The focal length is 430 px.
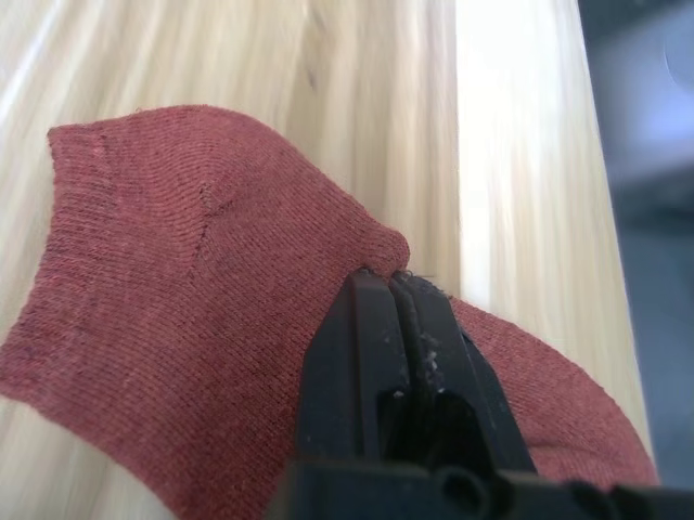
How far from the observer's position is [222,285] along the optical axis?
9.2 centimetres

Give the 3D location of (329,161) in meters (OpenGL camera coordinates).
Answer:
(-0.005, 0.032, -0.139)

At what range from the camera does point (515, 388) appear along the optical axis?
0.341 ft

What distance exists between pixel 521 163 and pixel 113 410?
0.500 feet

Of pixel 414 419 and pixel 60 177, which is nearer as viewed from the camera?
pixel 414 419

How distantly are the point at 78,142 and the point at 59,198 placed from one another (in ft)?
0.048

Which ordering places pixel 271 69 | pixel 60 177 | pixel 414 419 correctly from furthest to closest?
pixel 271 69 → pixel 60 177 → pixel 414 419

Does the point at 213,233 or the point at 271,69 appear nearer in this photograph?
the point at 213,233

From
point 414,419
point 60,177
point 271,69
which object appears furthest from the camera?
point 271,69

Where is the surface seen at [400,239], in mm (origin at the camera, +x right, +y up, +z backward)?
(14, 6, -112)

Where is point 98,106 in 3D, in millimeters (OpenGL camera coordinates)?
(-64, 40, -110)

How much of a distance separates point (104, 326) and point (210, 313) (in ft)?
0.064

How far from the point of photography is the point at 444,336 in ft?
0.237

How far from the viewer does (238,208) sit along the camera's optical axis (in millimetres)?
100

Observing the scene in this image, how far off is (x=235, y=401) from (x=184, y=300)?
0.075ft

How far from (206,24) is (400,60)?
7.1 cm

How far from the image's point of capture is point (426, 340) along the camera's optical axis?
70 millimetres

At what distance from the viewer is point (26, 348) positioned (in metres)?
0.077

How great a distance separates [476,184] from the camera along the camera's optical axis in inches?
6.26

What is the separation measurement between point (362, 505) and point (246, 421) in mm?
38

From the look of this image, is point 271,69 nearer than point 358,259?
No

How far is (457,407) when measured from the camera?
63mm

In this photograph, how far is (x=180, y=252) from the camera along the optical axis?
9.2cm
